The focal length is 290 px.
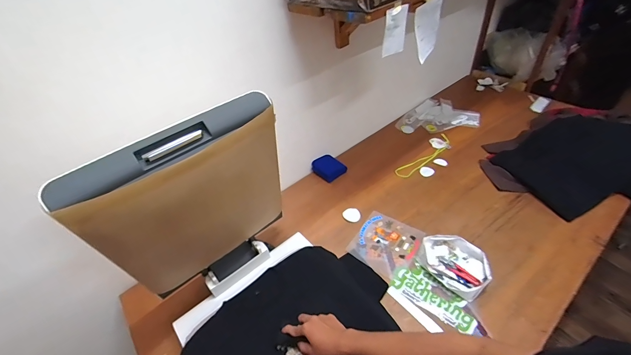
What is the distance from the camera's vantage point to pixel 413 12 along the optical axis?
0.729 m

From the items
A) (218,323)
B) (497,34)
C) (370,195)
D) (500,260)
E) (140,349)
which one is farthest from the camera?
(497,34)

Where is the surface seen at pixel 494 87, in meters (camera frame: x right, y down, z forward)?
(0.957, -0.478, 1.571)

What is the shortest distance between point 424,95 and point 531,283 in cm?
97.3

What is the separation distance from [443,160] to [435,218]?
0.949 ft

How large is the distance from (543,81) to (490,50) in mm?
304

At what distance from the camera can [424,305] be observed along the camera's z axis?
2.679 feet

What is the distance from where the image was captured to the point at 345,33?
100.4cm

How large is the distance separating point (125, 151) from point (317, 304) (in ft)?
1.863

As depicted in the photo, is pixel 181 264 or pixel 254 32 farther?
pixel 254 32

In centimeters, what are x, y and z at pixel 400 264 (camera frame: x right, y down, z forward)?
(26.4, 27.0, 91.8)

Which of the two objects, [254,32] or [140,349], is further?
[254,32]

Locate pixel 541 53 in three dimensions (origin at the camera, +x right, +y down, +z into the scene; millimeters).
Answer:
(1088, -594, 1417)

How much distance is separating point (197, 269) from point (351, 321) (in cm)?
43.2

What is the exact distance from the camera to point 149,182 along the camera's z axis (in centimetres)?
51.1

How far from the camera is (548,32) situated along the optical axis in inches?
56.09

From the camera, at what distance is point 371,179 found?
119.3 centimetres

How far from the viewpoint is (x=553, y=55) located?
139.4 centimetres

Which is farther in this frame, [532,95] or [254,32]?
[532,95]

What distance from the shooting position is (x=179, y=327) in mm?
756

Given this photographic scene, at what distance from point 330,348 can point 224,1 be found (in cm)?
93.0

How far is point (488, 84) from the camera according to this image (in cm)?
159.9

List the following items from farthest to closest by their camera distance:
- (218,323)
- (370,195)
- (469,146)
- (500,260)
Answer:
(469,146) > (370,195) > (500,260) > (218,323)
